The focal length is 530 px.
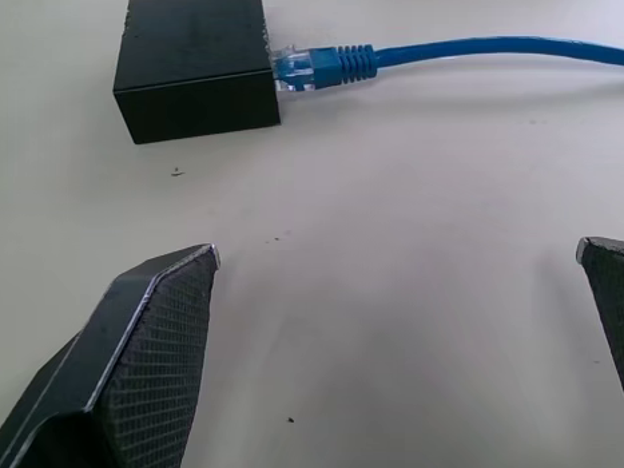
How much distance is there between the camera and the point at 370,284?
0.383ft

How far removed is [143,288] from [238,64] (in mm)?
87

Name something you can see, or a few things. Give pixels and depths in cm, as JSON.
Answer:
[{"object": "ribbed blue boot", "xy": [309, 63], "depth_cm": 15.1}]

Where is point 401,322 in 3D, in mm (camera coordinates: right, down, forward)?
(19, 19, 111)

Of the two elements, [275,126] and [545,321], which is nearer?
[545,321]

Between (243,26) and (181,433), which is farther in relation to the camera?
(243,26)

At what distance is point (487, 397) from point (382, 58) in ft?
0.326

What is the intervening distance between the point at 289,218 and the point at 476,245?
0.045 m

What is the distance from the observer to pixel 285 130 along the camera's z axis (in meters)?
0.151

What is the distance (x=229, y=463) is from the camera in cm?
9.5

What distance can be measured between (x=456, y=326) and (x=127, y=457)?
0.230 ft

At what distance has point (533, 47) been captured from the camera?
0.151 meters

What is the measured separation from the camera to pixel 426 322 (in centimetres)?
11.1

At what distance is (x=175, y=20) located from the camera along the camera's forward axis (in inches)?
6.19

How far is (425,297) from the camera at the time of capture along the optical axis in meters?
0.114

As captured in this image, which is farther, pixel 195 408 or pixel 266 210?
pixel 266 210

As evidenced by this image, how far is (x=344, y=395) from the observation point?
0.102 meters

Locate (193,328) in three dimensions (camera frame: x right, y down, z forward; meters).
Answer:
(-0.019, 0.015, 0.087)
